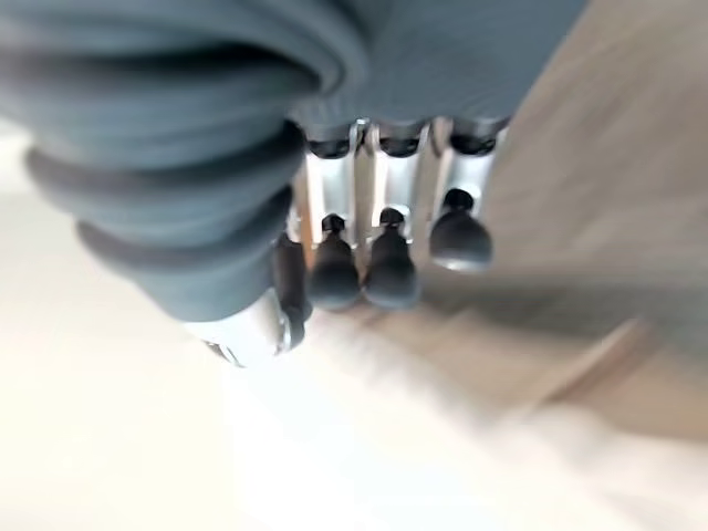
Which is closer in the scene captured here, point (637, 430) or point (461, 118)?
point (461, 118)

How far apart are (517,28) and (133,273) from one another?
91mm

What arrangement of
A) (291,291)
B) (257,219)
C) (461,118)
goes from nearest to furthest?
(257,219), (461,118), (291,291)

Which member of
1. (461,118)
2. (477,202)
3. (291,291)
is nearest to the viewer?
(461,118)

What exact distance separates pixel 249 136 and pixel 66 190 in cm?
3.2

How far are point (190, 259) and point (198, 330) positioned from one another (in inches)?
1.56

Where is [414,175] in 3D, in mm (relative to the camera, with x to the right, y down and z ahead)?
(29, -41, 132)

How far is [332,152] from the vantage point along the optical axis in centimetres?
12.1

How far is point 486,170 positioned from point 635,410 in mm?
171

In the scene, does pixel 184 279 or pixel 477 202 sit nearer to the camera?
pixel 184 279

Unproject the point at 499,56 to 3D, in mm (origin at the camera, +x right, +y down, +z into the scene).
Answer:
(34, -47, 72)

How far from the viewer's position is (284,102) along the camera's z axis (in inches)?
2.41

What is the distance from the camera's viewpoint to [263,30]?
4.9cm

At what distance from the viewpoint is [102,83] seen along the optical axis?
0.04 m

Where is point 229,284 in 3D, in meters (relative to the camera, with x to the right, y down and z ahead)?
(-0.027, 0.001, 0.086)

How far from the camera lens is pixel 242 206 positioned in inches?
2.65

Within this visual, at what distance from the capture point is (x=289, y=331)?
15.6cm

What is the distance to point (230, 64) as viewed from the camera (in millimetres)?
51

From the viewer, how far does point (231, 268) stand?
0.08 m

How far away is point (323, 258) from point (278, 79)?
0.08m

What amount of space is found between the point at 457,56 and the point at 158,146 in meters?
0.06

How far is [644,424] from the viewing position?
0.596 ft

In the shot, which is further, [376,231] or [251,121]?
[376,231]
